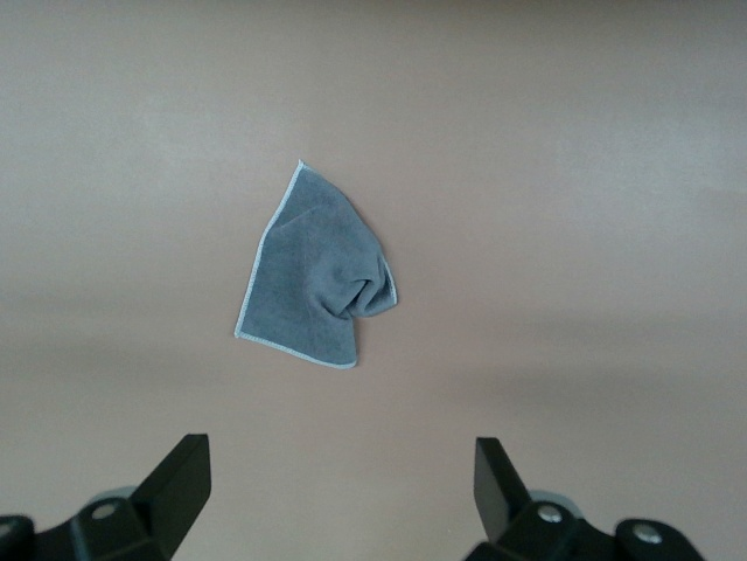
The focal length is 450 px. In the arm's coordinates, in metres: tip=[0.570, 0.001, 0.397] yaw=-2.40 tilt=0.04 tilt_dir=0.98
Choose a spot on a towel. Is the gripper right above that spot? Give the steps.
Towel: pixel (320, 271)
Going straight down, the gripper lands at: (376, 292)
Gap right in the image ≈ -0.062 m
Gap up in the image ≈ 0.028 m
Image right, in the arm's axes = (cos(yaw), sin(yaw)) = (cos(-2.40), sin(-2.40)) = (-0.737, -0.675)
Image up, in the arm's axes = (-sin(yaw), cos(yaw)) = (0.675, -0.737)
Move = gap right × image right + gap up × image up = -0.062 × (-0.737, -0.675) + 0.028 × (0.675, -0.737) = (0.065, 0.021) m
Goal = tip + move = (0.570, 0.001) + (0.065, 0.021) = (0.635, 0.022) m
Length of the move = √(0.065² + 0.021²) = 0.068 m
Lined up (within 0.02 m)? 0.068 ≥ 0.02, so no
